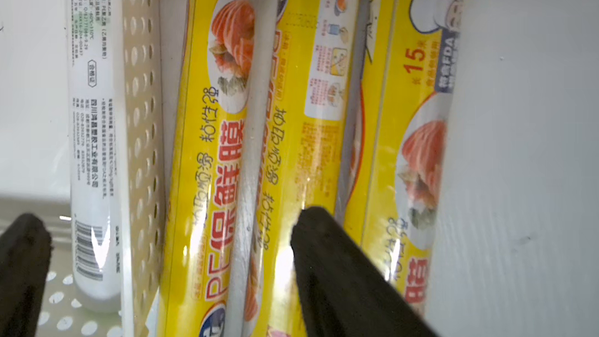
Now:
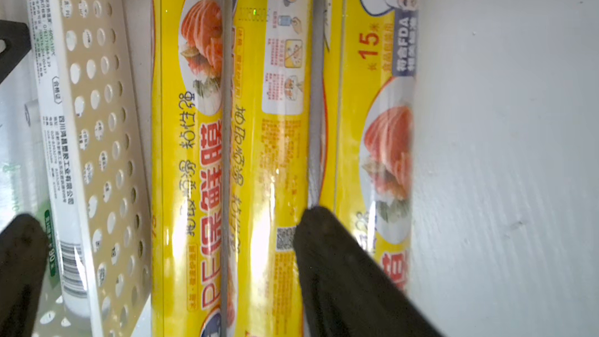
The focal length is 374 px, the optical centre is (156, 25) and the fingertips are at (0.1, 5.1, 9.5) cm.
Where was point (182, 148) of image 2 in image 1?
[201, 141]
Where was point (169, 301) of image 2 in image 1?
[183, 290]
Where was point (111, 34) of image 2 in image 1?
[148, 23]
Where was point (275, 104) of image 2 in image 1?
[316, 109]
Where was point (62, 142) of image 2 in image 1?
[92, 125]
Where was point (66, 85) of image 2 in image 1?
[120, 70]
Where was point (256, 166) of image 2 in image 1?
[293, 167]
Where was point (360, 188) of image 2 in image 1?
[394, 195]
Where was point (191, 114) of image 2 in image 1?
[213, 109]
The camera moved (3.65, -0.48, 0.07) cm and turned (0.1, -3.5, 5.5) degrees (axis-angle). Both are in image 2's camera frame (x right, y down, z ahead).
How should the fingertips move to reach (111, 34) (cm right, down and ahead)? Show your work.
Match in image 1: (148, 23)
Lens distortion: small
Corrected for the turn = (148, 23) rotated by (-0.1, 3.5, -5.5) degrees = (171, 23)
Parallax in x = 171 − 111 = 60 px
Pixels from centre = 171 − 156 = 15 px
Depth = (focal length × move right − pixels from centre × move ahead) / parallax = (374 × 3.65 − 15 × 0.07) / 60 = (1365.1 − 1.05) / 60 = 1364.05 / 60 = 22.7 cm
Right of the camera = (x − centre x) × depth / focal length = (111 − 156) × 22.7 / 374 = -2.7 cm
Down from the camera = (y − centre y) × depth / focal length = (34 − 25) × 22.7 / 374 = 0.5 cm
Offset = (right, down, depth) − fingertips = (-2.7, 0.5, 22.7) − (0.1, 5.1, 9.5) = (-2.8, -4.6, 13.2) cm
Would the fingertips close on that exact spot? no
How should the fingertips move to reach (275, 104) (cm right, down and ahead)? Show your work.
Match in image 1: (316, 109)
Lens distortion: small
Corrected for the turn = (316, 109) rotated by (-0.1, 3.5, -5.5) degrees = (351, 95)
Parallax in x = 351 − 275 = 76 px
Pixels from centre = 351 − 156 = 195 px
Depth = (focal length × move right − pixels from centre × move ahead) / parallax = (374 × 3.65 − 195 × 0.07) / 76 = (1365.1 − 13.65) / 76 = 1351.45 / 76 = 17.8 cm
Right of the camera ≈ 5.7 cm
Down from the camera ≈ 3.6 cm
Offset = (right, down, depth) − fingertips = (5.7, 3.6, 17.8) − (0.1, 5.1, 9.5) = (5.6, -1.5, 8.3) cm
Would the fingertips close on that exact spot? no
